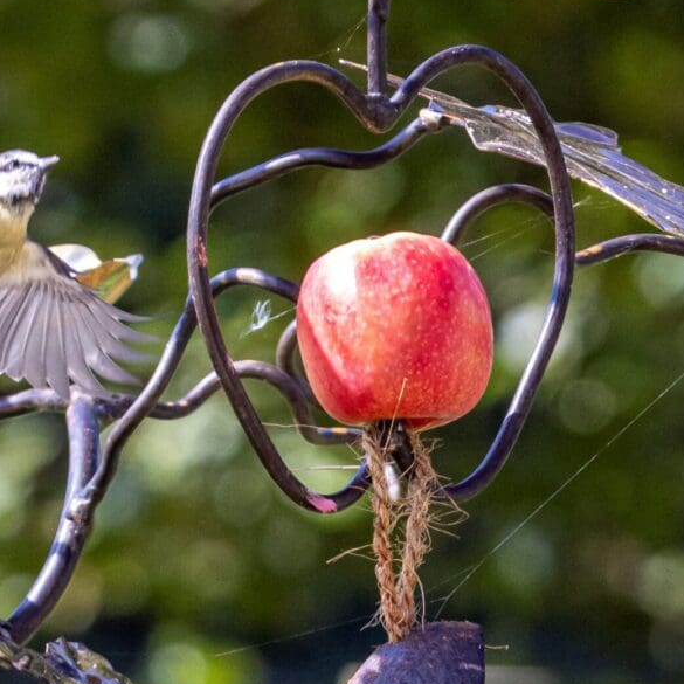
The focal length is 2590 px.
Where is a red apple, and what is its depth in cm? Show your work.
Pixel: (394, 330)
Endpoints: (309, 267), (481, 393)
Span in the image = sqrt((481 - 309)^2 + (393 - 267)^2) = 213 px
Actual span: about 7.9 cm
Distance from the camera = focal length * actual span / span in the image = 2590 * 7.9 / 213 = 96.1 cm
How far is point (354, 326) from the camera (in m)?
0.954
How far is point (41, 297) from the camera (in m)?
1.107
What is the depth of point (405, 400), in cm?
94.6
